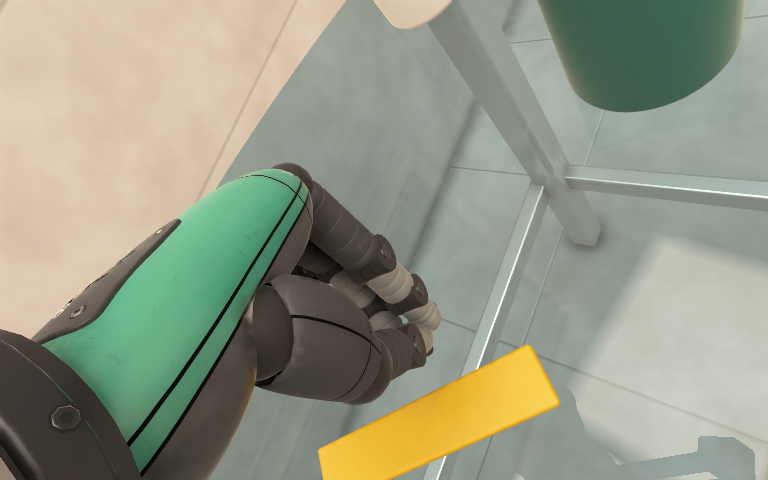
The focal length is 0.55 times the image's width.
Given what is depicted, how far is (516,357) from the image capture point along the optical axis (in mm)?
194

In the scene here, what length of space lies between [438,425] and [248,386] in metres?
0.140

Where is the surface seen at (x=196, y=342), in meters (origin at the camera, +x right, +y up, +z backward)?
(-0.034, -0.019, -0.078)

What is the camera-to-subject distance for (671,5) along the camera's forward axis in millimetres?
154

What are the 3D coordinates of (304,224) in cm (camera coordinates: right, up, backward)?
(-2.3, 0.4, -12.3)

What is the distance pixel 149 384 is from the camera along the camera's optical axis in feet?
0.230

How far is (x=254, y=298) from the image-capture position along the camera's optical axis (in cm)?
9.6

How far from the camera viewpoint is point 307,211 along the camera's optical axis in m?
0.127

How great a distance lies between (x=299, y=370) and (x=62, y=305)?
2.105 feet

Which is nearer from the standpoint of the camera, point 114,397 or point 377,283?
point 114,397

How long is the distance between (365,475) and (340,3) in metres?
0.833

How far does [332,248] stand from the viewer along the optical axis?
0.508 ft

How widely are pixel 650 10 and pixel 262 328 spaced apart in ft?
0.558

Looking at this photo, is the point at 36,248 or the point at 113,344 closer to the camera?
the point at 113,344

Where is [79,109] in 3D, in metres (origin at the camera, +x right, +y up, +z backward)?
(-0.391, 0.168, -0.557)

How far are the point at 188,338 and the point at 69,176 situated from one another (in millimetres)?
621

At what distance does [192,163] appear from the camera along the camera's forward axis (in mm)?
677

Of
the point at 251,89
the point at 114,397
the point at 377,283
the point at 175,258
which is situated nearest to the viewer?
the point at 114,397

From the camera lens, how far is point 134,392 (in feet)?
0.225

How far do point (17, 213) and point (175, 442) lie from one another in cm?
62.5

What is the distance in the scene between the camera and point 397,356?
0.146 metres

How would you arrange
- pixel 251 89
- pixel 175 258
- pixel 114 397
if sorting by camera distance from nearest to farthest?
pixel 114 397 < pixel 175 258 < pixel 251 89

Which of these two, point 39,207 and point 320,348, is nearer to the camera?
point 320,348
